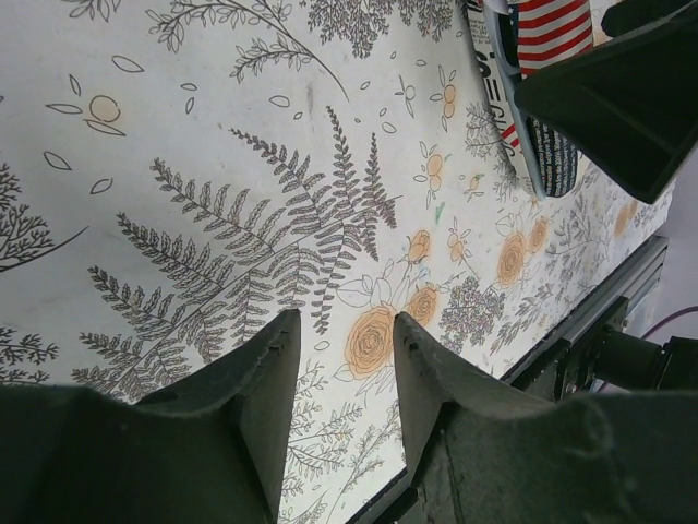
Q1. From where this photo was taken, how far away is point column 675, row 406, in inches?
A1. Estimated at 1.3 inches.

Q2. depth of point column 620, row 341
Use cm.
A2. About 49.2 centimeters from the camera.

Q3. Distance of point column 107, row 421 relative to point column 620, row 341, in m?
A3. I get 0.570 meters.

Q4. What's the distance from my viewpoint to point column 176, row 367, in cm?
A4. It's roughly 15.3 centimeters from the lens.

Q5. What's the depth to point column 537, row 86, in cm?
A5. Its depth is about 18.7 centimeters.

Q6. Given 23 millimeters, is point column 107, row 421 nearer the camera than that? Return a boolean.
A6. false

